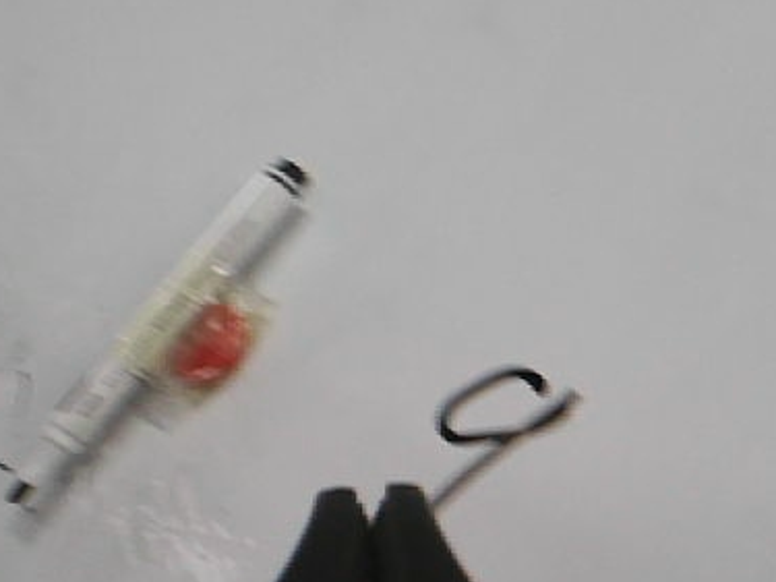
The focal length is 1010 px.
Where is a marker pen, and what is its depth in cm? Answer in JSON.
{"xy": [259, 216], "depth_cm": 34.4}
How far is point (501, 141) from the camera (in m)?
0.331
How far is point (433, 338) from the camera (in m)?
0.305
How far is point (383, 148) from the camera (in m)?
0.347
